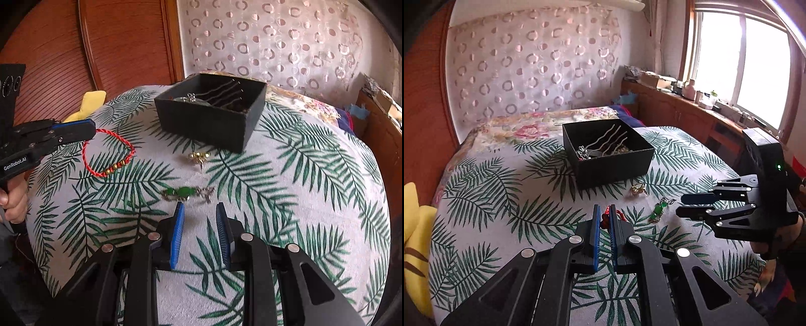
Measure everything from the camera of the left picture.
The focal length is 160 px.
Input: Range to the palm-leaf cloth at (x=301, y=201), in millimeters? Roughly is fine. Just the number.
Output: 135
Input: Along the viewing direction, how far away is the black open box at (x=213, y=110), in millimeters? Roughly is fine. Just the number.
Output: 157
Input: The surface at (x=193, y=73) is how far from the camera, in millimeters? Roughly is fine. Just the number.
Output: 2009
Input: camera distance: the surface at (x=192, y=43) less than the surface at (x=263, y=143)?
Output: no
Input: How far back is the surface at (x=191, y=209) relative to the surface at (x=198, y=257), as seen by the camera, in millimeters? Roughly is fine. Just the number.
Output: 30
Input: Compute the depth of the surface at (x=213, y=215) in camera coordinates. Report lengths in millimeters. Roughly is fine. Just the number.
Output: 137
Input: Please report the distance between the lens and the surface at (x=310, y=246). Report lengths in millimeters. Roughly is fine. Just the number.
Output: 103
